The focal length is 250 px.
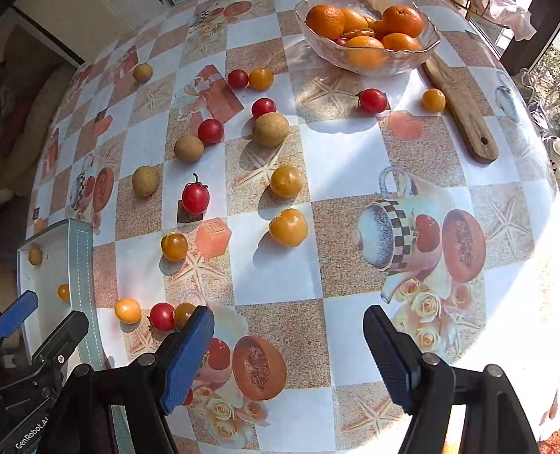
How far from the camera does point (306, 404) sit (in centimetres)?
14.4

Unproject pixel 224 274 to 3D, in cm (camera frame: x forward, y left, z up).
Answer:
(17.5, 4.1, -3.4)

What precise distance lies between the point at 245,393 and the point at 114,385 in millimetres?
124

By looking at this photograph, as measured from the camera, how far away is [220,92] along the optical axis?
8.19 inches

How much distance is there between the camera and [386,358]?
0.075 metres

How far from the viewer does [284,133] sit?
0.556 feet

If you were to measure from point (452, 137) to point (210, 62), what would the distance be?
0.822ft

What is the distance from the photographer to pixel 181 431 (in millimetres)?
157

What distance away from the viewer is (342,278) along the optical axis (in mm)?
157

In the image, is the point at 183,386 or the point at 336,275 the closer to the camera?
the point at 183,386

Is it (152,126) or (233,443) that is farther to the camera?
(152,126)

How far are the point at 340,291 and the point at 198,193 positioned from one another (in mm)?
121

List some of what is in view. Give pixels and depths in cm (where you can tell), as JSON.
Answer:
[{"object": "glass bowl", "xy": [426, 49]}, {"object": "orange tomato", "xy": [128, 310], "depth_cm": 16.9}, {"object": "wooden back scratcher", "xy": [460, 105], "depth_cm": 15.0}, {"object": "red cherry tomato", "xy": [162, 316], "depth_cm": 16.1}]

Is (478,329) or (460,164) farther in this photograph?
(460,164)

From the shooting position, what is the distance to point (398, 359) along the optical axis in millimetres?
68

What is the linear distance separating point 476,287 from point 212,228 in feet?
0.674

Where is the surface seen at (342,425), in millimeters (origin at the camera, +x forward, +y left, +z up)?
(135, -46, -147)

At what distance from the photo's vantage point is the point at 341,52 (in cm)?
15.1
